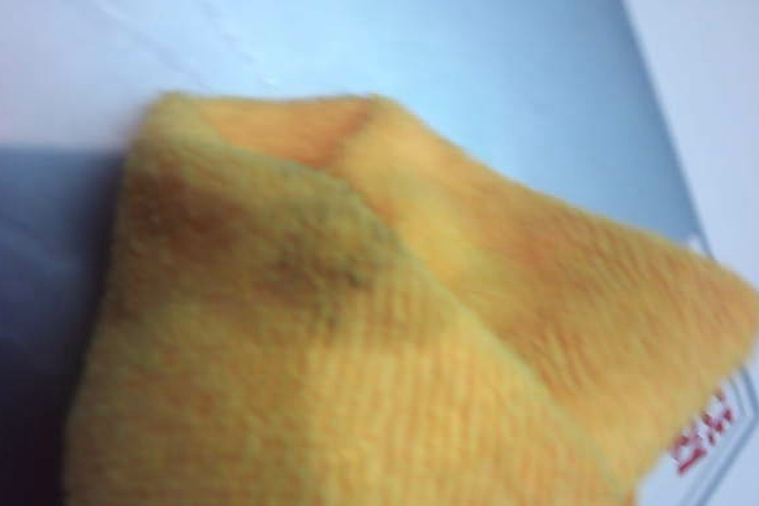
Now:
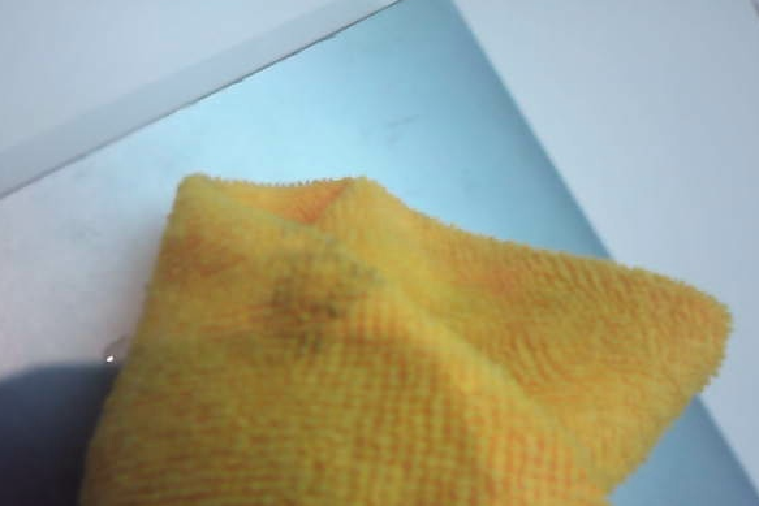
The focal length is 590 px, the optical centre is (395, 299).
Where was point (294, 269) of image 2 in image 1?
moved
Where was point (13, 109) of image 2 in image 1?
out of view
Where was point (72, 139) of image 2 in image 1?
out of view
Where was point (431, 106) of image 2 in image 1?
out of view
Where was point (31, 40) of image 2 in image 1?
out of view
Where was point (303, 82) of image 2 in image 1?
out of view
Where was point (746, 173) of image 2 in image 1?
out of view
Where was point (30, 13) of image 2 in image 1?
out of view
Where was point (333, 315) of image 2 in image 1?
moved
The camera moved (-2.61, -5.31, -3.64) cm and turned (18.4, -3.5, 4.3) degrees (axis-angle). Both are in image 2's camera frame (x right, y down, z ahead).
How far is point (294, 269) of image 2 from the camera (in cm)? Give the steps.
Same point in image 1: it moved, so can't triangulate
Estimated depth ≈ 8.6 cm
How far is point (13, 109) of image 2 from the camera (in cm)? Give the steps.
Same point in image 1: out of view, so can't triangulate
Estimated depth ≈ 13.5 cm
